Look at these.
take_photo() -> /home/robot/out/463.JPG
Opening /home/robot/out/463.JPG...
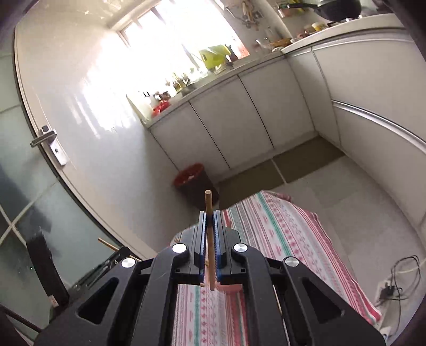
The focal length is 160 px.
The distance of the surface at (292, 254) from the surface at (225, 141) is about 99 cm.
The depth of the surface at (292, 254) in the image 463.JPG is 38 cm.
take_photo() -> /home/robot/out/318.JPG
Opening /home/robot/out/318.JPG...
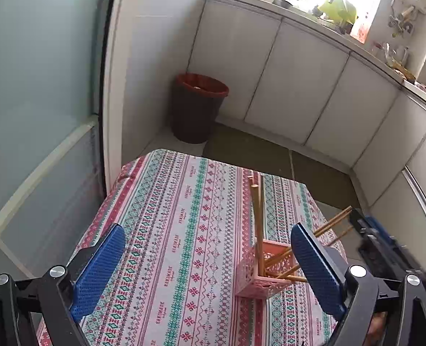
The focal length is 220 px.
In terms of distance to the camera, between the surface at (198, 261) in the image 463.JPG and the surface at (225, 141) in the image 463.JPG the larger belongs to the surface at (225, 141) in the image 463.JPG.
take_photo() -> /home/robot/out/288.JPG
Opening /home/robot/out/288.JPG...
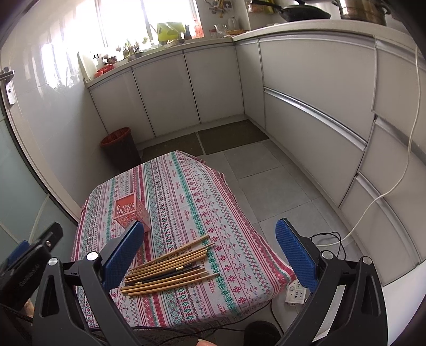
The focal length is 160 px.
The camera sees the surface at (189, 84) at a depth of 111 cm.
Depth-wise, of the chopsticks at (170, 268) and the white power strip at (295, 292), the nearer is the chopsticks.
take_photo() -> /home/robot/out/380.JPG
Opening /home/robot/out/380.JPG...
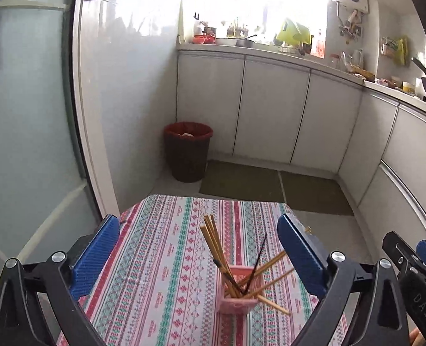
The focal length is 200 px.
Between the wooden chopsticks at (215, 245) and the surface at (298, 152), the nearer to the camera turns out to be the wooden chopsticks at (215, 245).
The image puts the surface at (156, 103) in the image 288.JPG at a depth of 114 cm.
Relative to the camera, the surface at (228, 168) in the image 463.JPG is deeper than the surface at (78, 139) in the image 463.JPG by 79 cm.
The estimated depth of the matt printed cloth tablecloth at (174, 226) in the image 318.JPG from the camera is 44 cm.
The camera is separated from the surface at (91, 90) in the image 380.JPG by 31 cm.
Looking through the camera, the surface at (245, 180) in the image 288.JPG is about 89 cm away.
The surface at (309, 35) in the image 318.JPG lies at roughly 88 cm from the camera.
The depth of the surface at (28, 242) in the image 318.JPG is 22 cm.
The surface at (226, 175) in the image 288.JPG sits 95 cm from the camera.
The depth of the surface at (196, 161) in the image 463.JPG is 135 cm.
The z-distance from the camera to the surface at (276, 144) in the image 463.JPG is 123 cm.
